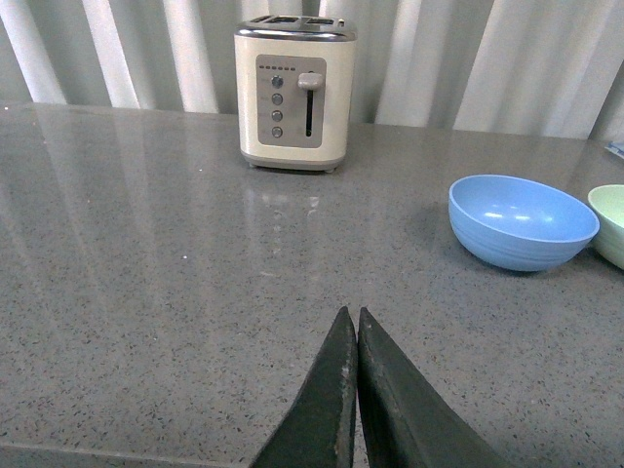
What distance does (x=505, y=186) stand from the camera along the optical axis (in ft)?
1.425

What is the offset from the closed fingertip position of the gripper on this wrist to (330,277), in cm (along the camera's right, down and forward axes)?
(0.8, 1.3, 25.5)

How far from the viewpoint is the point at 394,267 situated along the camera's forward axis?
37.4 centimetres

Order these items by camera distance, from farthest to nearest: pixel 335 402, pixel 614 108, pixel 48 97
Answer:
pixel 48 97 > pixel 614 108 > pixel 335 402

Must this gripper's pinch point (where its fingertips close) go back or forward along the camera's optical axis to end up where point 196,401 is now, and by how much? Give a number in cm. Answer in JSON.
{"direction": "forward", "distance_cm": 14.4}

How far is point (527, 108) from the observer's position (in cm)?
75.1

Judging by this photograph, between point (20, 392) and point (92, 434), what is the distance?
0.207ft

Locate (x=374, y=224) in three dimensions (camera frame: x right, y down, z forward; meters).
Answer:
(0.072, -0.017, 0.442)

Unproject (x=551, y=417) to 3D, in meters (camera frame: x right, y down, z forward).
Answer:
(0.153, 0.113, 0.246)

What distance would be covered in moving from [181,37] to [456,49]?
0.513 meters

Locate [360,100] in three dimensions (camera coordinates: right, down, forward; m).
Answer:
(0.097, -0.279, 0.779)

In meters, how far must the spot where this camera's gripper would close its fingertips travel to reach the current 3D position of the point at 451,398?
0.193

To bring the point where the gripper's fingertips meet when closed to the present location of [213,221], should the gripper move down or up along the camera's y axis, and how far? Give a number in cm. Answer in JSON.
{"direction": "up", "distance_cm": 4.1}

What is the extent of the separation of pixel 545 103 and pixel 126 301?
32.06 inches

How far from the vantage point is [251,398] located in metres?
0.249

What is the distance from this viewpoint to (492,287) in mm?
354

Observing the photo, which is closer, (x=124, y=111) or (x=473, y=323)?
(x=473, y=323)

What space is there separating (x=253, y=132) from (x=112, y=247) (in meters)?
0.232

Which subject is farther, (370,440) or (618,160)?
(618,160)

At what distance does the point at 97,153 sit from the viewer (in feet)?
1.959

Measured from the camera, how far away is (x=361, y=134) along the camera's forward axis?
2.397 feet

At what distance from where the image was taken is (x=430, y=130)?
2.514ft

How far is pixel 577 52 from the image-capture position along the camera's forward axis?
69.5 centimetres

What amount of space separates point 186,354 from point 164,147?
1.467ft

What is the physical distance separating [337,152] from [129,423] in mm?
404

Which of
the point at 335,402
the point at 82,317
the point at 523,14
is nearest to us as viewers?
the point at 335,402
